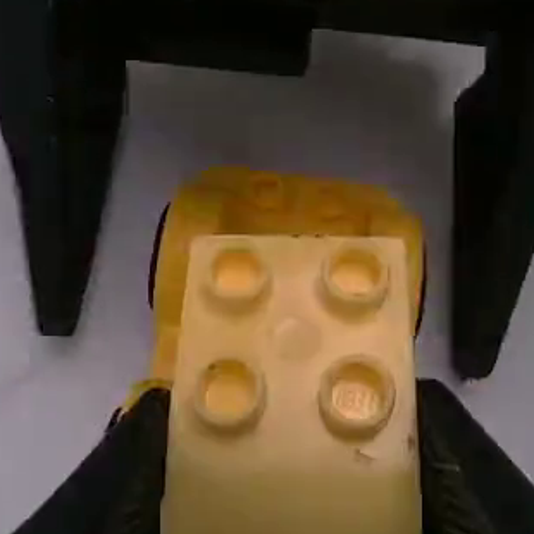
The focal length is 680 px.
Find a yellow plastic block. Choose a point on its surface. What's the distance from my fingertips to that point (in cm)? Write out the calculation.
Where the fingertips would meet: at (295, 421), depth ≈ 9.5 cm
Yellow plastic block: at (295, 447), depth ≈ 8.2 cm
Forward = object depth - fingertip depth = 8.2 - 9.5 = -1.3 cm
Right of the fingertips ≈ 0.0 cm
Down from the fingertips ≈ -0.1 cm
Distance = sqrt(forward^2 + right^2 + down^2) = sqrt((-1.3)^2 + 0.0^2 + (-0.1)^2) = 1.3 cm
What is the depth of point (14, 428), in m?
0.147
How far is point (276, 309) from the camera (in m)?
0.091
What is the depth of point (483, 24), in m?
0.147
